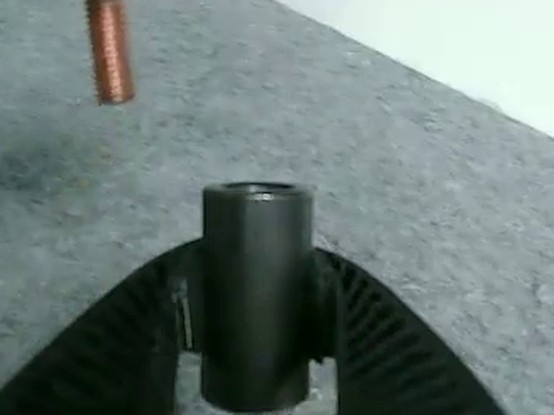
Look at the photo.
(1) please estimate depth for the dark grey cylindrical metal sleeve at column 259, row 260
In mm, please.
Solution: Somewhere near 112 mm.
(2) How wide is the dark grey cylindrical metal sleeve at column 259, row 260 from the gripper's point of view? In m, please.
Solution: 0.018 m
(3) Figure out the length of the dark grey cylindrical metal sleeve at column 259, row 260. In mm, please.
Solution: That's around 37 mm.
